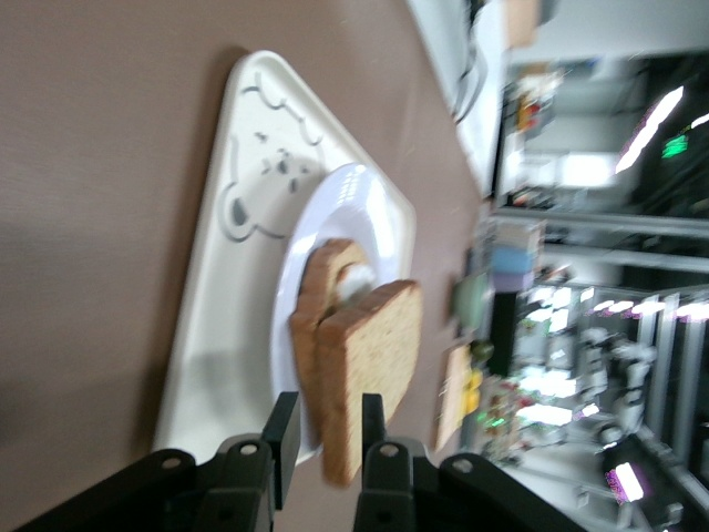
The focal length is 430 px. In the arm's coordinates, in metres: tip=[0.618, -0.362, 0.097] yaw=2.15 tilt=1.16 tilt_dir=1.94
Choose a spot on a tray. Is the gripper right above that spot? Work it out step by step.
Tray: pixel (212, 333)
Where the gripper would land: (140, 380)
Gap right in the image ~ 0.047 m
Gap up in the image ~ 0.005 m
Image right, in the arm's axes = (cos(yaw), sin(yaw)) = (cos(2.15), sin(2.15)) = (-0.547, 0.837)
Image up, in the arm's axes = (-sin(yaw), cos(yaw)) = (-0.837, -0.547)
Move = gap right * image right + gap up * image up = 0.047 * (-0.547, 0.837) + 0.005 * (-0.837, -0.547) = (-0.030, 0.037) m
Target = tip + move = (0.618, -0.362) + (-0.030, 0.037) = (0.588, -0.325) m
Distance to move = sqrt((-0.030)**2 + 0.037**2) = 0.048 m
Lined up (within 0.02 m)? 0.048 >= 0.02, so no
